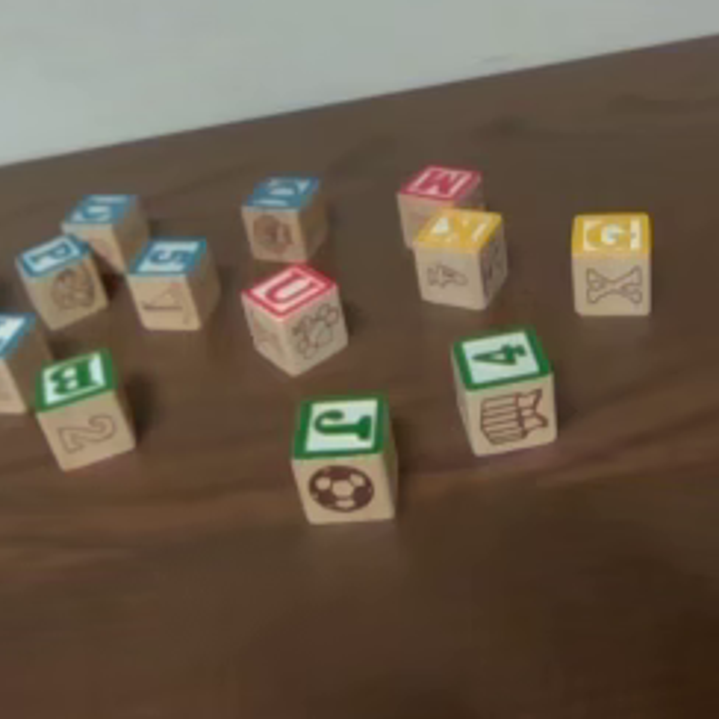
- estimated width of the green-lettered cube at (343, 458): 3.3 centimetres
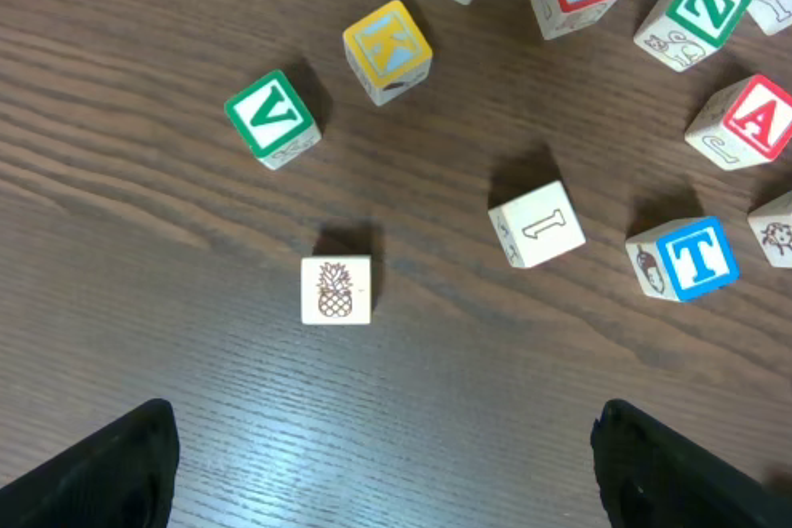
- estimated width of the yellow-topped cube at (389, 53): 3.3 centimetres
